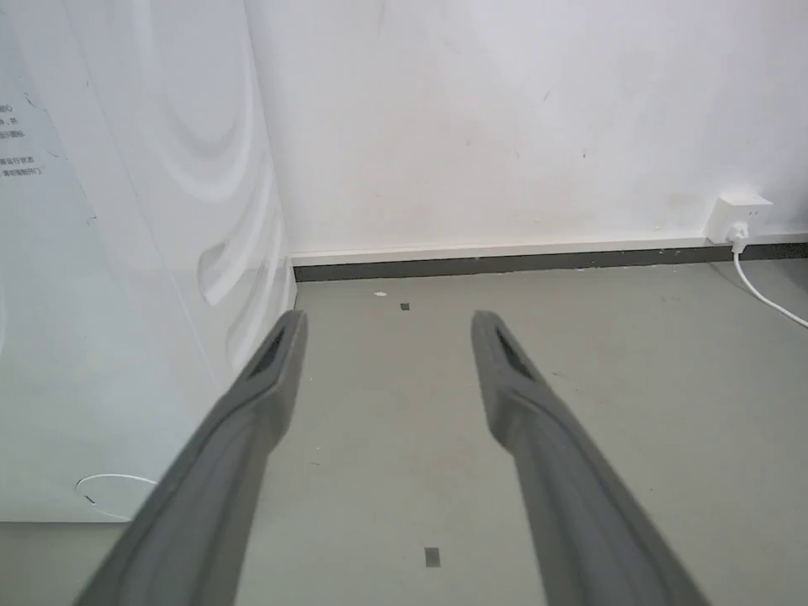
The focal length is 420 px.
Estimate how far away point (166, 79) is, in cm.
33.6
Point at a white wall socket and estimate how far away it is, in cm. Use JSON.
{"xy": [740, 207], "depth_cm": 79.3}
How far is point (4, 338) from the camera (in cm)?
29.3
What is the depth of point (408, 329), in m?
0.773
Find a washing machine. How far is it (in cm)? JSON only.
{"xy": [70, 289], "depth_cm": 26.9}
